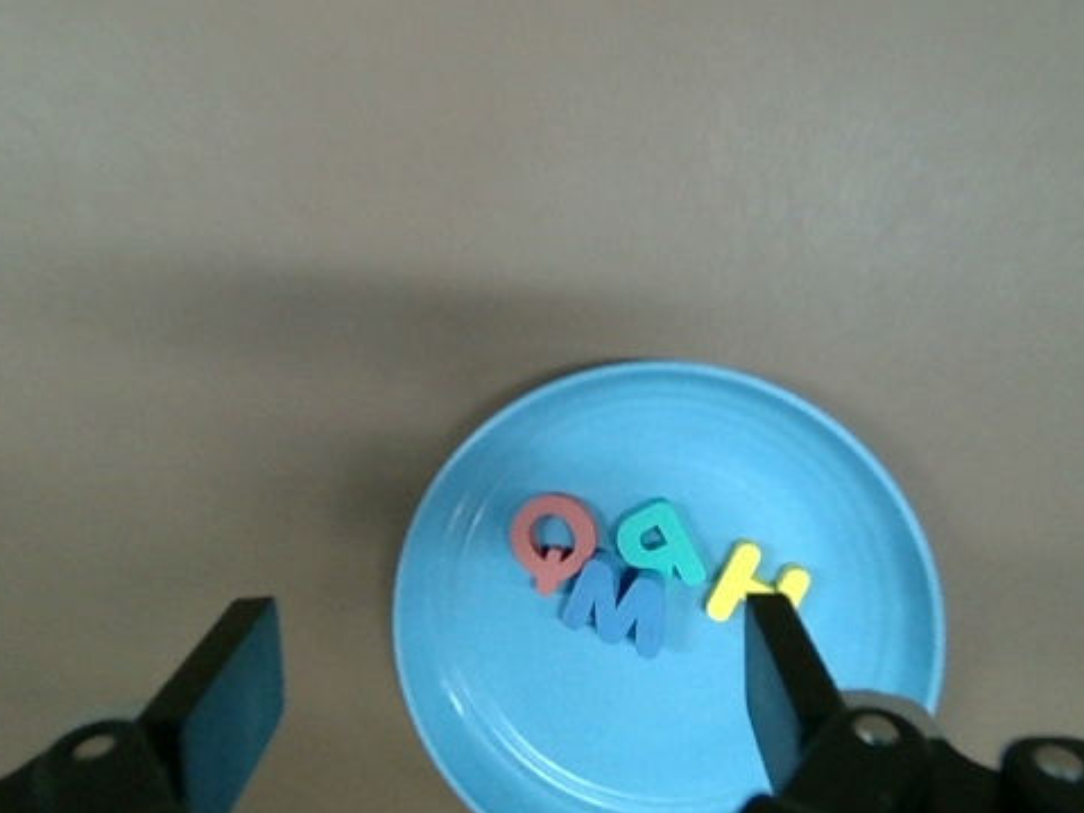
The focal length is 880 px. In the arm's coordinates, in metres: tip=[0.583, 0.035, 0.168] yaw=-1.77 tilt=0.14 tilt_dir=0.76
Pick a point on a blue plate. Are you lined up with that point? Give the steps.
Blue plate: at (569, 732)
Spot straight below the gripper: (587, 435)
Gap right in the picture ≈ -0.010 m
Gap up in the picture ≈ -0.116 m
Picture right, in the arm's axes = (cos(yaw), sin(yaw)) = (cos(-1.77), sin(-1.77)) = (-0.198, -0.980)
Picture up, in the arm's axes = (-sin(yaw), cos(yaw)) = (0.980, -0.198)
Move = gap right · picture right + gap up · picture up = -0.010 · (-0.198, -0.980) + (-0.116) · (0.980, -0.198) = (-0.112, 0.033) m
Target = tip + move = (0.583, 0.035) + (-0.112, 0.033) = (0.471, 0.068) m
Distance to move = √((-0.112)² + 0.033²) = 0.117 m
Lined up (within 0.02 m)? 0.117 ≥ 0.02, so no
